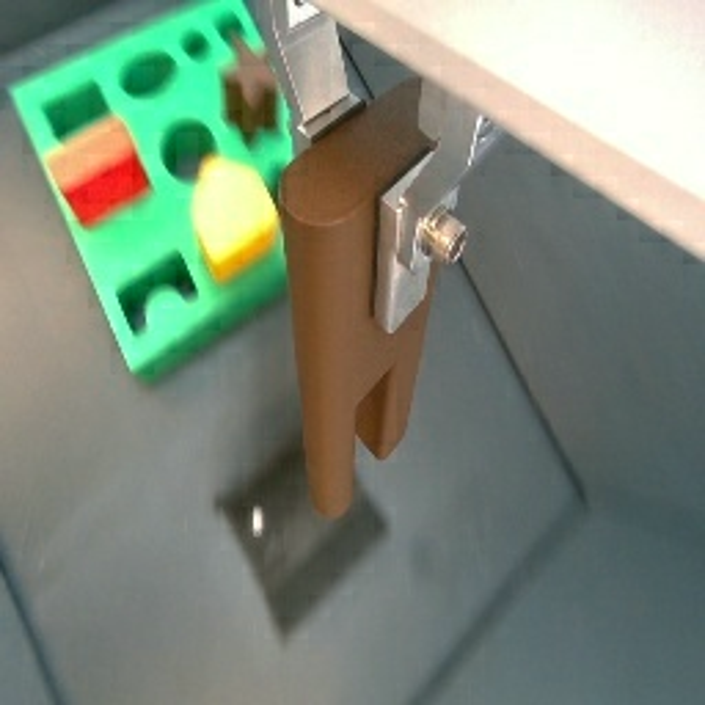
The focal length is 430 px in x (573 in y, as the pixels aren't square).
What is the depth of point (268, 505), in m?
0.401
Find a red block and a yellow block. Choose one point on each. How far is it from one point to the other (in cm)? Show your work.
Red block: at (100, 169), depth: about 33.6 cm
Yellow block: at (232, 213), depth: about 34.9 cm
Difference in the image plane: about 10.4 cm
Depth difference = 34.9 - 33.6 = 1.3 cm
Total distance = sqrt(difference in the image plane^2 + depth difference^2) = sqrt(10.4^2 + 1.3^2) = 10.5 cm
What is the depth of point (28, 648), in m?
0.348
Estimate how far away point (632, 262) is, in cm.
41.1
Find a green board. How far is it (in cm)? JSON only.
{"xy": [161, 298], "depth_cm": 37.6}
